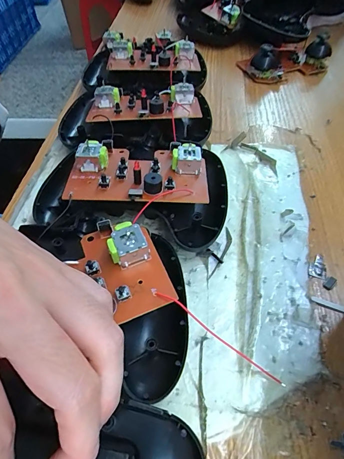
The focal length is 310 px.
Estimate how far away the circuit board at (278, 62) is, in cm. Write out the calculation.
Endpoints: (236, 66), (332, 51)
True span ≈ 10.7 cm
Span in pixels = √((332 − 236)² + (66 − 51)²) = 97 px
Distance from the camera = focal length × true span / span in pixels = 310 × 10.7 / 97 = 34.2 cm
